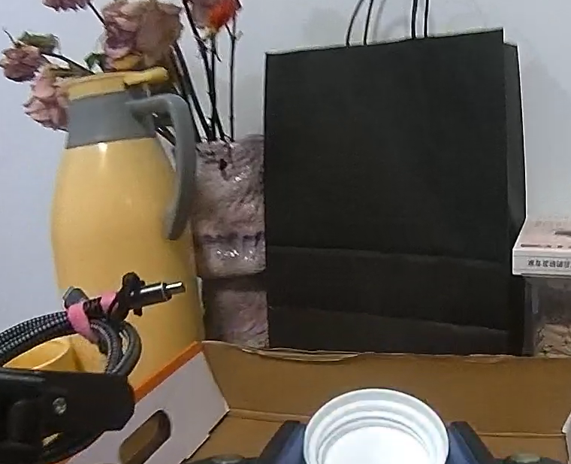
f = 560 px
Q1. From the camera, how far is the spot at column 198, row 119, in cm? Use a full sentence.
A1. From the look of it, the spot at column 198, row 119 is 63.5 cm from the camera.

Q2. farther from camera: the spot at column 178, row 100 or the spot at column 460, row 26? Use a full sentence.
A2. Between the spot at column 178, row 100 and the spot at column 460, row 26, the object deeper in the scene is the spot at column 460, row 26.

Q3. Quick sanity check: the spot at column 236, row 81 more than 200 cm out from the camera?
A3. No

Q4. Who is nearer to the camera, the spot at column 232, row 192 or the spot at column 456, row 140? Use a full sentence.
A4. Between the spot at column 232, row 192 and the spot at column 456, row 140, the one more in the foreground is the spot at column 456, row 140.

